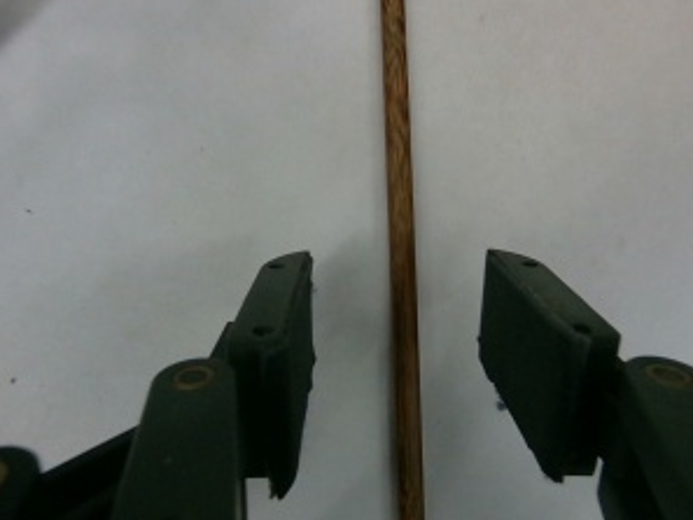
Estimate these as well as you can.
The distance of the spot at pixel (491,413) from the chopstick at pixel (400,211) is about 6 centimetres.
The camera is separated from the spot at pixel (29,129) by 12 centimetres.
The chopstick at pixel (400,211) appears at a camera distance of 12 centimetres.
Relative to the camera, the spot at pixel (575,164) sits at a depth of 13 centimetres.
The segment joining the spot at pixel (635,192) and the spot at pixel (29,129) has a length of 15 centimetres.
The spot at pixel (675,15) lies at a distance from the spot at pixel (677,150) of about 3 centimetres.
The camera is separated from the spot at pixel (635,192) by 13 centimetres.
In the real scene, the spot at pixel (575,164) and the spot at pixel (432,348) are separated by 6 centimetres, point to point.
